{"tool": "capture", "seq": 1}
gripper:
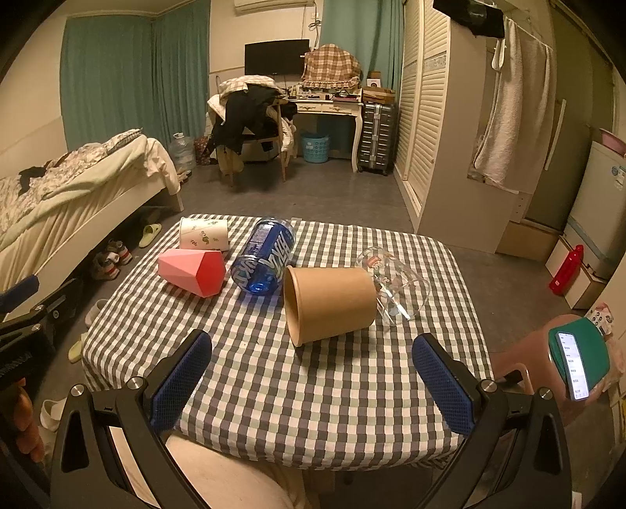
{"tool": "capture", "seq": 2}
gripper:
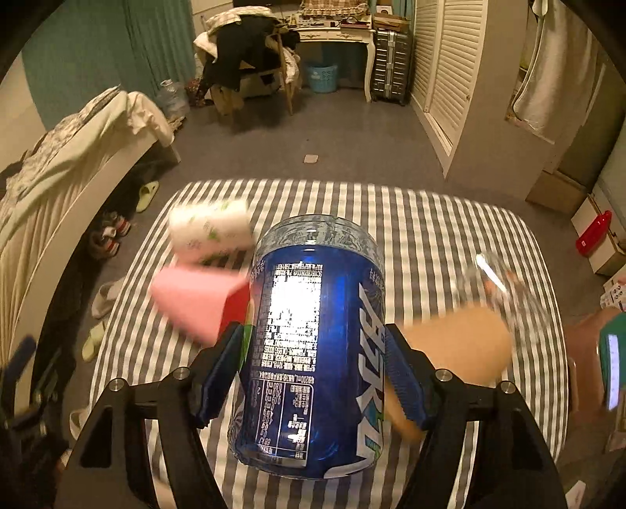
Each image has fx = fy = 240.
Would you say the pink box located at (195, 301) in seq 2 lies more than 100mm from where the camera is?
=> yes
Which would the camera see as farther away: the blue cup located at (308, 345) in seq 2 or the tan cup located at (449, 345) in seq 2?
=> Looking at the blue cup located at (308, 345) in seq 2 and the tan cup located at (449, 345) in seq 2, the one further back is the tan cup.
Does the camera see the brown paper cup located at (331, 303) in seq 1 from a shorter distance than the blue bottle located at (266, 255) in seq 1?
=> yes
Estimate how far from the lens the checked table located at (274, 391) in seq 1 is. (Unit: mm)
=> Seen from the camera, the checked table located at (274, 391) in seq 1 lies at a depth of 221mm.
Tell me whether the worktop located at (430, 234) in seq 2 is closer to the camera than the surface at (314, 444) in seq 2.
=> no
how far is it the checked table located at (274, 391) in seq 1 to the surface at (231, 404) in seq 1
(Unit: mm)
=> The actual distance between the checked table located at (274, 391) in seq 1 and the surface at (231, 404) in seq 1 is close to 47mm.
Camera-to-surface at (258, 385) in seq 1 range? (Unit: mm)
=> Along the camera's viewing axis, the surface at (258, 385) in seq 1 is 226mm out.
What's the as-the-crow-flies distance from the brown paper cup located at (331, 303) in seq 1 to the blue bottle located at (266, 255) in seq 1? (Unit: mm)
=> The estimated distance from the blue bottle located at (266, 255) in seq 1 to the brown paper cup located at (331, 303) in seq 1 is 111mm.
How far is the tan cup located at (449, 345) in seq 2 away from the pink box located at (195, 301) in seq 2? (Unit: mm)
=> The distance from the tan cup located at (449, 345) in seq 2 to the pink box located at (195, 301) in seq 2 is 175mm.
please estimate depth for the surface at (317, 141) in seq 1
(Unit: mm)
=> In camera coordinates, the surface at (317, 141) in seq 1 has a depth of 2271mm.
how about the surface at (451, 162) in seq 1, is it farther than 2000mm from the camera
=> no
